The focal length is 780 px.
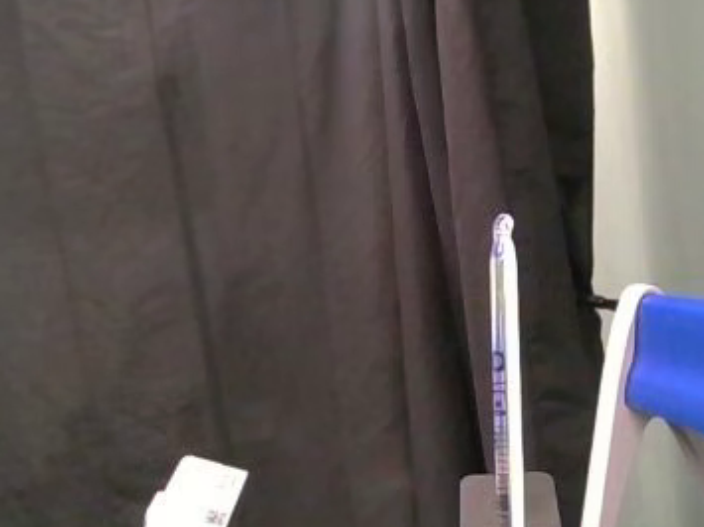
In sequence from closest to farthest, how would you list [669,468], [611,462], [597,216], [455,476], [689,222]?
[611,462]
[455,476]
[689,222]
[669,468]
[597,216]

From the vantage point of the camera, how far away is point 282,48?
3.758 feet

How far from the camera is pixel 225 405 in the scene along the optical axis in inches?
46.11

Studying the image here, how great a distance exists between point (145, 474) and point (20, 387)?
8.55 inches

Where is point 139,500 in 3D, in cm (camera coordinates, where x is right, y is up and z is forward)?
(-29.9, -33.8, 118.7)

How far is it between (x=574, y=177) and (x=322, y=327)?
42.7 centimetres

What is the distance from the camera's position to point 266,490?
117.1 cm

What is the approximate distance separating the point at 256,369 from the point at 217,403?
74mm

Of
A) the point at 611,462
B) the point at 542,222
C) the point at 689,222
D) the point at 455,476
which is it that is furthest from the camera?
the point at 689,222

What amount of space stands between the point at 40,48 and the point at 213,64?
24.7 centimetres

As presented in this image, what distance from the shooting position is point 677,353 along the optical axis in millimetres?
423

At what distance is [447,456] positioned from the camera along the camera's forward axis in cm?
98.1

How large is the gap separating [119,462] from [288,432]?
0.800 ft

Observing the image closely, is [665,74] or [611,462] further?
[665,74]

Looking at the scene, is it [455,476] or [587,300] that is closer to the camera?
[455,476]

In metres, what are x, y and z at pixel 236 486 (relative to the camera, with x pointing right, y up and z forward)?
(-0.038, -0.075, 0.276)

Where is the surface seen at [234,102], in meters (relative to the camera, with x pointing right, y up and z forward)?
(-0.167, 0.236, 1.154)

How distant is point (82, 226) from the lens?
1.178 meters

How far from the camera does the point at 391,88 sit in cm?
100.4

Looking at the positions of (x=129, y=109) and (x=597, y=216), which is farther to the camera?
(x=597, y=216)

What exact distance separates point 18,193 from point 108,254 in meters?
0.155

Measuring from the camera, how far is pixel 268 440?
116.7 cm

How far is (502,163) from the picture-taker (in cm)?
86.9
